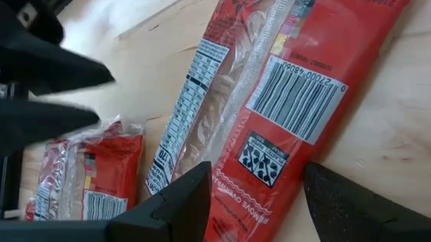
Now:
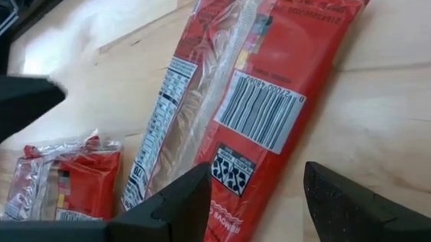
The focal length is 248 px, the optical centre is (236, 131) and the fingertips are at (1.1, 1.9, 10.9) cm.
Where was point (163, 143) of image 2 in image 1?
[190, 128]
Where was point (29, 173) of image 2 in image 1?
[57, 156]
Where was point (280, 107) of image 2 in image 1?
[319, 96]
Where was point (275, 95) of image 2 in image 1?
[314, 83]
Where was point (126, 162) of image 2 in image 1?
[149, 146]
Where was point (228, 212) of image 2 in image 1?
[257, 203]
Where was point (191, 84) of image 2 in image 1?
[222, 68]
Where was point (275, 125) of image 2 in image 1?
[312, 115]
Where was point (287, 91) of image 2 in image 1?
[328, 79]
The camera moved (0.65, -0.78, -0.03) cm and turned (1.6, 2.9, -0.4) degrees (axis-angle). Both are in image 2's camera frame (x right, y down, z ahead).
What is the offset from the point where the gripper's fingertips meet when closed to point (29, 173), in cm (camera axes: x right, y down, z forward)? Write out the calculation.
Same point in image 1: (57, 156)
Lens distortion: small
With the camera's turn undone = (57, 156) rotated by (-1.6, -2.9, 0.4) degrees = (36, 163)
Shift in y = 163 - 173 = -10 px
Pixels from centre = 163 - 131 = 32 px
Depth = (focal length * move down - pixels from centre * move ahead) / shift = (248 * (-0.78) - 32 * (-0.03)) / (-10) = (-193.44 - (-0.96)) / (-10) = -192.48 / (-10) = 19.2 cm
Right of the camera ~ -16.3 cm
Down from the camera ~ 3.3 cm
Offset = (right, down, depth) - fingertips = (-16.3, 3.3, 19.2) - (1.1, 1.9, 10.9) = (-17.4, 1.4, 8.3) cm
Is that point where the fingertips would close? no
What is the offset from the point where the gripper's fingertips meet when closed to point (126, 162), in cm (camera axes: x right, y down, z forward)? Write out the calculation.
Same point in image 1: (149, 146)
Lens distortion: small
With the camera's turn undone = (149, 146) rotated by (-1.6, -2.9, 0.4) degrees = (134, 153)
Shift in y = 153 - 162 = -9 px, too small to triangulate
Depth by eye ~ 19.5 cm
Right of the camera = (x - centre x) * depth / focal length = (126 - 236) * 19.5 / 248 = -8.6 cm
Down from the camera = (y - centre y) * depth / focal length = (162 - 131) * 19.5 / 248 = 2.4 cm
Offset = (right, down, depth) - fingertips = (-8.6, 2.4, 19.5) - (1.1, 1.9, 10.9) = (-9.7, 0.5, 8.6) cm
Is that point where the fingertips would close? no
